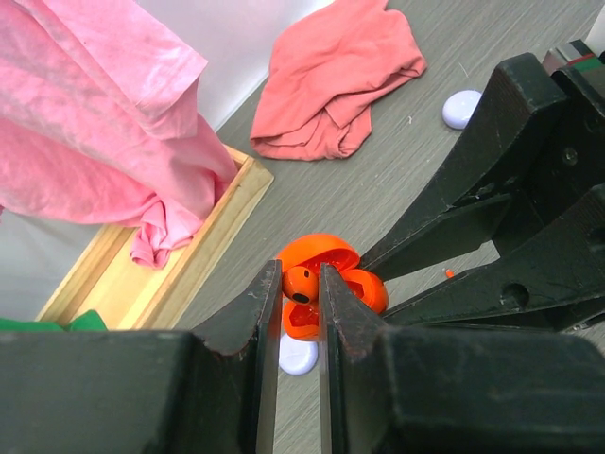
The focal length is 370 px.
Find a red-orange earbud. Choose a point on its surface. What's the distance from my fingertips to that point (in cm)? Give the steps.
Where the fingertips would meet: at (297, 270), depth ~ 14.9 cm
Red-orange earbud: at (299, 281), depth ~ 14.1 cm
Forward = object depth - fingertip depth = 14.1 - 14.9 = -0.8 cm
Right of the fingertips ~ 0.1 cm
Down from the fingertips ~ 0.3 cm
Distance = sqrt(forward**2 + right**2 + down**2) = sqrt((-0.8)**2 + 0.1**2 + 0.3**2) = 0.9 cm
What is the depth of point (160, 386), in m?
0.032
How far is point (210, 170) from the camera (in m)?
0.513
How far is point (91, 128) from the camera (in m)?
0.393
